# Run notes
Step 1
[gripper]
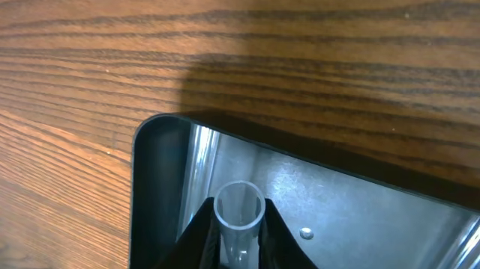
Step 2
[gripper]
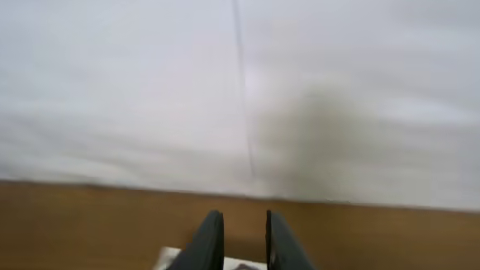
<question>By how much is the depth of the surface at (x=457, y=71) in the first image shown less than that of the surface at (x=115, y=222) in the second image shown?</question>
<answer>38.3 centimetres.</answer>
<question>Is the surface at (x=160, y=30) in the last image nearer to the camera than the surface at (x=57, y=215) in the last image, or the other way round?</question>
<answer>The surface at (x=160, y=30) in the last image.</answer>
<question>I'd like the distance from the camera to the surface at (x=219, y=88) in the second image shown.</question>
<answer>32.3 centimetres.</answer>
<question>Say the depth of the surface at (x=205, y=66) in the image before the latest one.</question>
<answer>13.9 centimetres.</answer>
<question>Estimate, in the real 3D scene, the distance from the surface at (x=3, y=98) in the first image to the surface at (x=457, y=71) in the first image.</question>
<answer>30.0 centimetres.</answer>
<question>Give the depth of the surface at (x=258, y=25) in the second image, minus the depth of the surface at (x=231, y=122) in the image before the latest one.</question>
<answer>12.6 centimetres.</answer>
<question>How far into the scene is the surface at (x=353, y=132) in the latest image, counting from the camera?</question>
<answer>34.6 centimetres.</answer>
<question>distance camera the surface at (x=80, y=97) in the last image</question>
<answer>37.2 centimetres.</answer>
